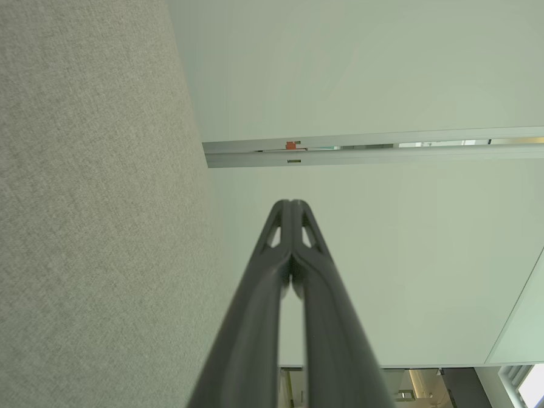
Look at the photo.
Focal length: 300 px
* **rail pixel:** (409, 153)
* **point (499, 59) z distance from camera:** 23.1 in
